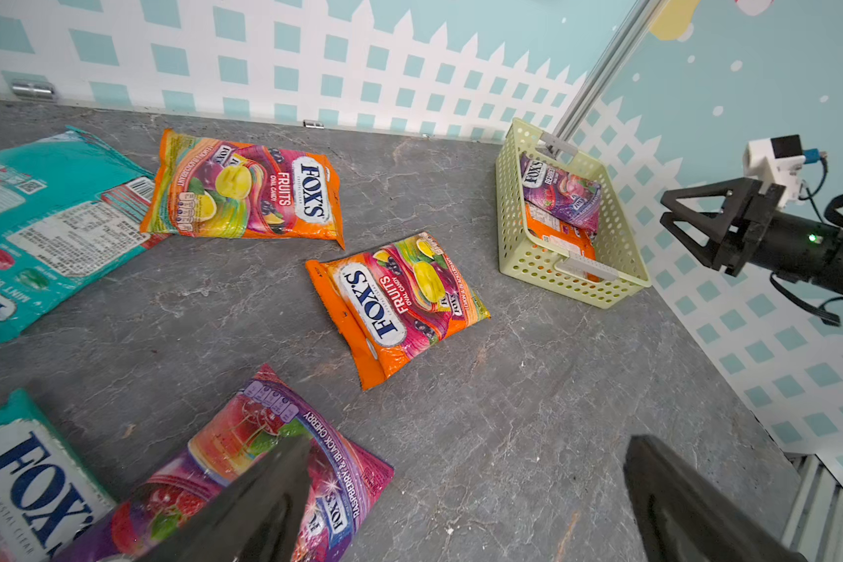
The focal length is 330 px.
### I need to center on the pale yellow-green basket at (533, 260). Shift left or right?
right

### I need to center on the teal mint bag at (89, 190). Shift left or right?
left

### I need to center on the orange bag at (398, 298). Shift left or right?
left

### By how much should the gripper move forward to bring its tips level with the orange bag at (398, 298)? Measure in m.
about 0.241 meters

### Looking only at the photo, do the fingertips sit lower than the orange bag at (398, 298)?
yes

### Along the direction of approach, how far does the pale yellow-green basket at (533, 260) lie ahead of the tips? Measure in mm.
about 333 millimeters

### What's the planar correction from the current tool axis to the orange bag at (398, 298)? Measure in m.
0.070 meters to the left and 0.097 meters down

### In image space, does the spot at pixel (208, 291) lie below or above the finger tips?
above

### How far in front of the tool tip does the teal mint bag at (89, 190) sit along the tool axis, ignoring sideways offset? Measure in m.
about 0.216 meters

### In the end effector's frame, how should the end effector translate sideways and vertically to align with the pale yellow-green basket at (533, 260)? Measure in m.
0.092 meters to the right and 0.097 meters down

